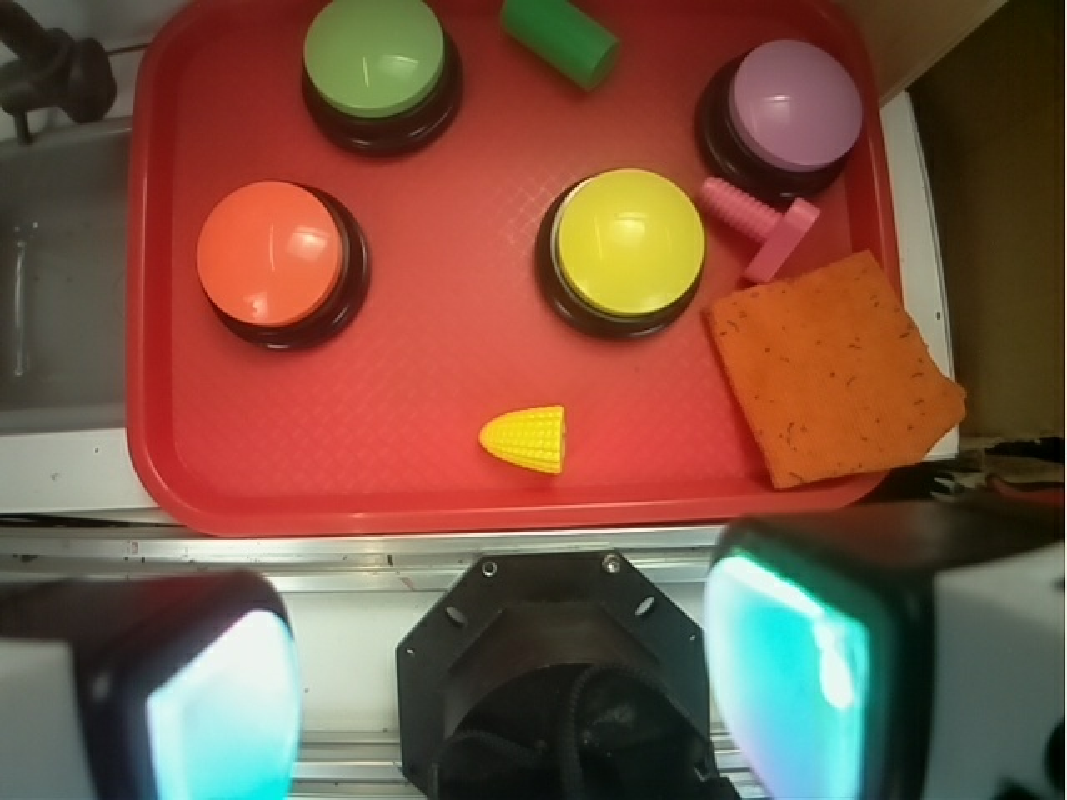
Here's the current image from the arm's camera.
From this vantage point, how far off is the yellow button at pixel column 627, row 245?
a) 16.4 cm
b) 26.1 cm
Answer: b)
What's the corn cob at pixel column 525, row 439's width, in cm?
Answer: 2.8 cm.
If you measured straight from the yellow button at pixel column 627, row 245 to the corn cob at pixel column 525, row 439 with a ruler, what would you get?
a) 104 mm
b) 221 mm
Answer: a)
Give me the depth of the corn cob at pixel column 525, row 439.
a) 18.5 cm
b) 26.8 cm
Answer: b)
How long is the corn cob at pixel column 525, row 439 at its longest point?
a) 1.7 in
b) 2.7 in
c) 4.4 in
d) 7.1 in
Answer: a)
